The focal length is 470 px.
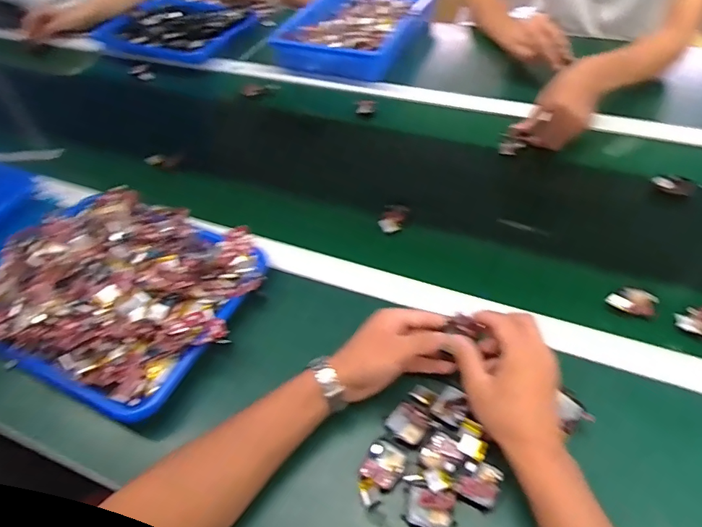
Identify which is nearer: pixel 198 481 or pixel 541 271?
pixel 198 481

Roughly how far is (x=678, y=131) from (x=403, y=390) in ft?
1.935

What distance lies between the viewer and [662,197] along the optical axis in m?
0.662

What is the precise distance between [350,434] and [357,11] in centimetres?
94.9

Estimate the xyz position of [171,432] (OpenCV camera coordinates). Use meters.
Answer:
(-0.192, 0.182, 0.522)

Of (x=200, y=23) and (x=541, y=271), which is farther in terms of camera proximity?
(x=200, y=23)

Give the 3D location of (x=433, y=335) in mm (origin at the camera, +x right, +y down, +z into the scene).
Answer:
(84, 73, 476)

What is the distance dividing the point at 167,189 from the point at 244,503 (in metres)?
0.541

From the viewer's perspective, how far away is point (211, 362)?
1.771 feet

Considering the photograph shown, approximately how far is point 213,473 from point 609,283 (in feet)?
1.562

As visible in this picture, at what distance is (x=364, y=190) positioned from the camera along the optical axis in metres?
1.138

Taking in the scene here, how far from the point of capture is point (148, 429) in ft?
1.655

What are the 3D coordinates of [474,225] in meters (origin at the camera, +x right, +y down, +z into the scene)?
(0.337, -0.103, 1.272)

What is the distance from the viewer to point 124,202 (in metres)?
0.677

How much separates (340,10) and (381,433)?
3.070 feet

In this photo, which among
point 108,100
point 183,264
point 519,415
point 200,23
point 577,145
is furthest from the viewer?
point 108,100

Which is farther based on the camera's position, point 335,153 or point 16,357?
point 335,153

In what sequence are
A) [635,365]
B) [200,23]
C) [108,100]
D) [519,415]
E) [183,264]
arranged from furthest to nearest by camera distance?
1. [108,100]
2. [200,23]
3. [183,264]
4. [635,365]
5. [519,415]

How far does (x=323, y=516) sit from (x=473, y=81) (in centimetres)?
99.1

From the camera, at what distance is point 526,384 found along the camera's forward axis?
0.399 meters

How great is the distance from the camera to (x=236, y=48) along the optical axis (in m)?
1.043

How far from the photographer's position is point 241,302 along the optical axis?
570 millimetres

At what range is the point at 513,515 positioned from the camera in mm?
411
